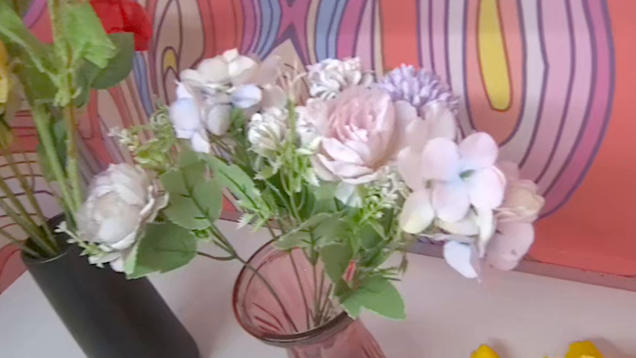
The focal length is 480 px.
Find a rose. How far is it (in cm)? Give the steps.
Pixel: (124, 203)
Endpoints: (87, 195), (140, 229)
Apparent size = sqrt((140 - 87)^2 + (229 - 195)^2) = 63 px
Physical size: about 3.9 cm
Depth = focal length * physical size / apparent size = 480 * 3.9 / 63 = 29.7 cm
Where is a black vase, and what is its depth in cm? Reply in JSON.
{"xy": [134, 339], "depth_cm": 49.7}
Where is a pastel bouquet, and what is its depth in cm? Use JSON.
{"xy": [336, 152], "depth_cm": 24.9}
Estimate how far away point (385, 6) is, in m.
0.504
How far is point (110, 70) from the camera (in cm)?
46.1
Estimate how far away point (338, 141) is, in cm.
24.6
